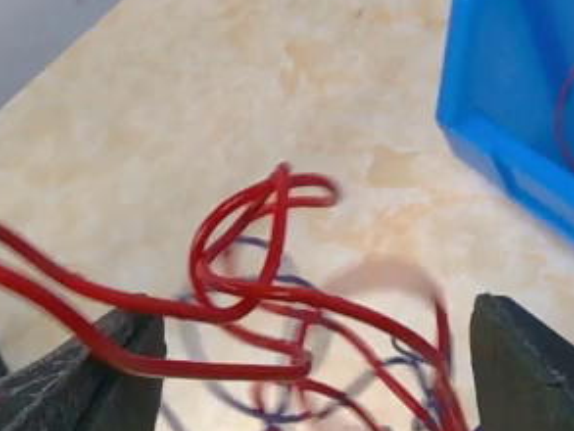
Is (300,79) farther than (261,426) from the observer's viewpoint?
Yes

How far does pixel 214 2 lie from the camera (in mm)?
637

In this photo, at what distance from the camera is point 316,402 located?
0.422 metres

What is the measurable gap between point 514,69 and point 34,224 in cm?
34.8

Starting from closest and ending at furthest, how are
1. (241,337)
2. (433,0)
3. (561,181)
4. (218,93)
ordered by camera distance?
(561,181) < (241,337) < (433,0) < (218,93)

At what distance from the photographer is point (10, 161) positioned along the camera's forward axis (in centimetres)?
64.2

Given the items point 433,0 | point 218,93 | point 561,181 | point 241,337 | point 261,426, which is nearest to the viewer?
point 561,181

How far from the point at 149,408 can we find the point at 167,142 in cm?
44.7

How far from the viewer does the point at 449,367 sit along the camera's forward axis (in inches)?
15.71

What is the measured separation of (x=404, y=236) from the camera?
0.451m

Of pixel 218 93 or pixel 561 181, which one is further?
pixel 218 93

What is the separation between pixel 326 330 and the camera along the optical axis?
0.441m

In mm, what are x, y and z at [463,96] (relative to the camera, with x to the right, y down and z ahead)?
(83, -56, 393)

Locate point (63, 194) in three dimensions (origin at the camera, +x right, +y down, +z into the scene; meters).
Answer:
(-0.152, -0.014, 0.594)

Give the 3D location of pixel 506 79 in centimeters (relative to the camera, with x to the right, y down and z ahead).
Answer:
(10.6, -6.6, 40.2)

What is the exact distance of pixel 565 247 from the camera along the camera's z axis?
405mm

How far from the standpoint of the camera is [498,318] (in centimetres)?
12.9

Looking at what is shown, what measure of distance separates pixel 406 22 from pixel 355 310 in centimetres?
21.0

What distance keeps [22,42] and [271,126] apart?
286mm

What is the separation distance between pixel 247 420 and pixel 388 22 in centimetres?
26.8

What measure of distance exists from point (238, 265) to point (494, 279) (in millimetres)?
152

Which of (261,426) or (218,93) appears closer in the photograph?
(261,426)

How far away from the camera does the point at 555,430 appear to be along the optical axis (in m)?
0.096
